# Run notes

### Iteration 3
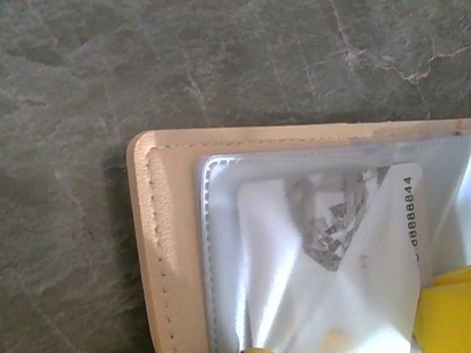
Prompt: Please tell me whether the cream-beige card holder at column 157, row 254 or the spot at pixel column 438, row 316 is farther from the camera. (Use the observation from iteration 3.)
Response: Of the cream-beige card holder at column 157, row 254 and the spot at pixel column 438, row 316, the camera is farther from the spot at pixel column 438, row 316.


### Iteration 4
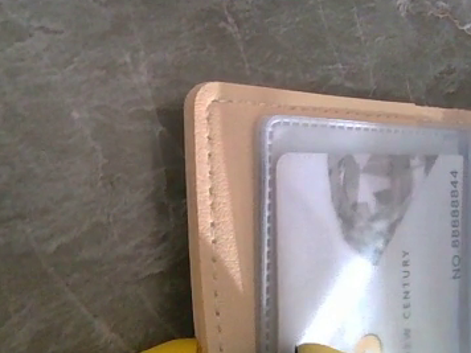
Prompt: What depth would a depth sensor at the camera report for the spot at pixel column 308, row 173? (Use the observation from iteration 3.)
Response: The depth at the spot at pixel column 308, row 173 is 10.5 cm.


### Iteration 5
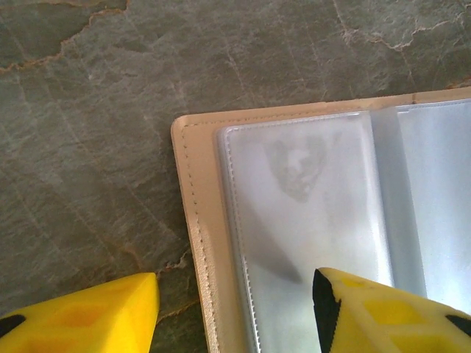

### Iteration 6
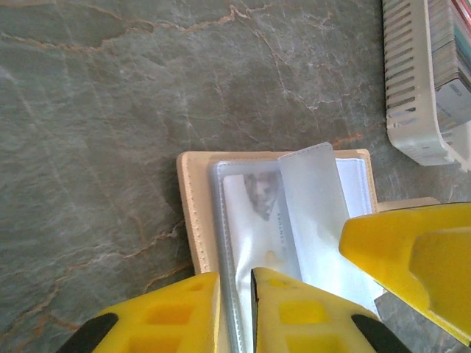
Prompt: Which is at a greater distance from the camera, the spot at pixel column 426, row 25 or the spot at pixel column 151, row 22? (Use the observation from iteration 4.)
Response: Between the spot at pixel column 426, row 25 and the spot at pixel column 151, row 22, the greater distance from the camera belongs to the spot at pixel column 426, row 25.

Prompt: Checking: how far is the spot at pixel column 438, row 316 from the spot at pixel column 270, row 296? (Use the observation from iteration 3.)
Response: Straight-line distance, the spot at pixel column 438, row 316 to the spot at pixel column 270, row 296: 4.6 cm.

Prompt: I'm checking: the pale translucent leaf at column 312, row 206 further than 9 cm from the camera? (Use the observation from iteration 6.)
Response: yes

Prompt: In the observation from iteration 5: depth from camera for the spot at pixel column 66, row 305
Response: The spot at pixel column 66, row 305 sits 7.1 cm from the camera.

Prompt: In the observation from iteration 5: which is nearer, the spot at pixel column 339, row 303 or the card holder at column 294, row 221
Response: In the depth comparison of the spot at pixel column 339, row 303 and the card holder at column 294, row 221, the closer one is the spot at pixel column 339, row 303.

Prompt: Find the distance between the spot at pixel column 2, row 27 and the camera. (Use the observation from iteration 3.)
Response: From the lens, the spot at pixel column 2, row 27 is about 8.4 cm away.

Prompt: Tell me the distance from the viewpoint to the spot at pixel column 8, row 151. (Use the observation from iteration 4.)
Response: In camera coordinates, the spot at pixel column 8, row 151 has a depth of 8.2 cm.

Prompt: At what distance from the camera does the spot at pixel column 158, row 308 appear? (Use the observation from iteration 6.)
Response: Seen from the camera, the spot at pixel column 158, row 308 lies at a depth of 7.2 cm.

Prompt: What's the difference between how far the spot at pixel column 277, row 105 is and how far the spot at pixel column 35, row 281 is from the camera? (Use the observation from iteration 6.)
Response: Relative to the spot at pixel column 35, row 281, the spot at pixel column 277, row 105 is further back by 8.2 cm.

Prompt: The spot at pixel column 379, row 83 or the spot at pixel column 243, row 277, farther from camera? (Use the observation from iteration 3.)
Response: For the spot at pixel column 379, row 83 versus the spot at pixel column 243, row 277, the deeper object is the spot at pixel column 379, row 83.

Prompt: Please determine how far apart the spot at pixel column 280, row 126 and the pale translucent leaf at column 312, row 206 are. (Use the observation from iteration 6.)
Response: A straight line from the spot at pixel column 280, row 126 to the pale translucent leaf at column 312, row 206 would be 5.9 cm long.

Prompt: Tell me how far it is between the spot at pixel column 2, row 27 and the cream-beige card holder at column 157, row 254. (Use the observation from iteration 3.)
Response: The spot at pixel column 2, row 27 and the cream-beige card holder at column 157, row 254 are 5.2 cm apart.

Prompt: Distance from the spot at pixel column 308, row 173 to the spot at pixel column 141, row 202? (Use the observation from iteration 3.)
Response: The vector from the spot at pixel column 141, row 202 to the spot at pixel column 308, row 173 has a length of 4.0 cm.

